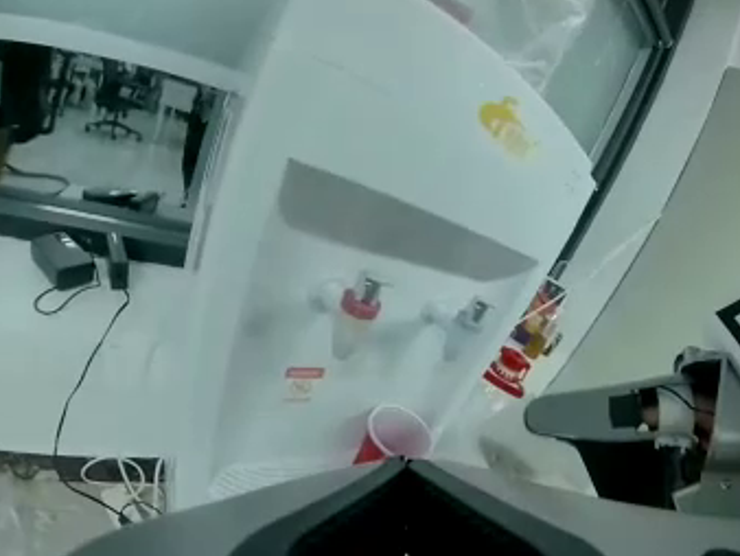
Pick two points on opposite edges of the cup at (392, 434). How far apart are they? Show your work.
Real size: about 7.1 cm
Opposite edges: (366, 434), (430, 434)
Apparent size = 430 - 366 = 64 px
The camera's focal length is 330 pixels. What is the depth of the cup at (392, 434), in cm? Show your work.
Depth = focal length * real size / apparent size = 330 * 7.1 / 64 = 36.6 cm
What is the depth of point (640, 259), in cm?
115.4
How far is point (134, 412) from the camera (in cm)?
47.9
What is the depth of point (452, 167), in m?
0.19
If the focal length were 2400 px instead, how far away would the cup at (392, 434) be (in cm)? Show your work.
Depth = focal length * real size / apparent size = 2400 * 7.1 / 64 = 266.2 cm
